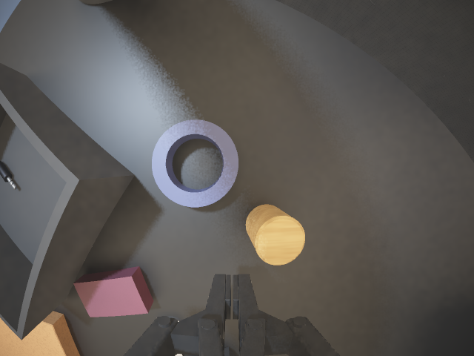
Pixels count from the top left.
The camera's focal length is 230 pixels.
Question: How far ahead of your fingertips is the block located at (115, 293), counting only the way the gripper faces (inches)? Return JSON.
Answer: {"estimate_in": 0.8}

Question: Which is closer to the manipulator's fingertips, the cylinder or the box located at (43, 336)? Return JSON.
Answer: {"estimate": "cylinder"}

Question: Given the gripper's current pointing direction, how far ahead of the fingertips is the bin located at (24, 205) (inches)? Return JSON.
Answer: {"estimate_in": 1.4}

